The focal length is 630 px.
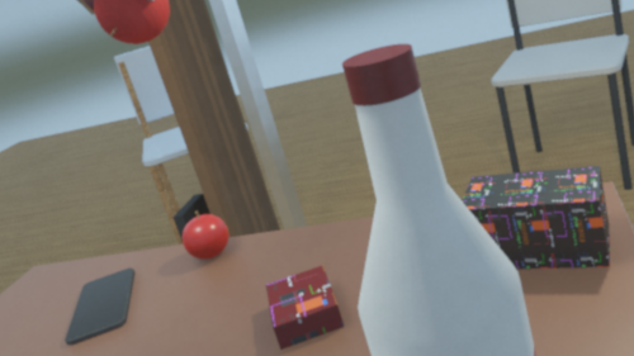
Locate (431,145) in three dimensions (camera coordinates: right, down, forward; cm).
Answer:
(4.8, -1.4, 26.1)

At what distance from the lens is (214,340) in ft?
2.175

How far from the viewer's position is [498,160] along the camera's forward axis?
269.9cm

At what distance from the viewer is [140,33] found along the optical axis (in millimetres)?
654

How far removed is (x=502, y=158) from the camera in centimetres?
270.0

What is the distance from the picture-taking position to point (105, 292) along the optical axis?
2.699 ft

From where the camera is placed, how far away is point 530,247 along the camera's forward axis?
1.975ft

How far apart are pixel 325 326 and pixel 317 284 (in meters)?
0.051

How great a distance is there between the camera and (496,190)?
0.627 m

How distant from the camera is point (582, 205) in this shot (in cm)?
56.2

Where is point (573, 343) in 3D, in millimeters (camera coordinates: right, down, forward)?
(206, 132, 504)

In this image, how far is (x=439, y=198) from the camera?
26.5 cm

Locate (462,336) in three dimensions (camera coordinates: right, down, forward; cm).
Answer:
(6.0, 6.4, 26.0)
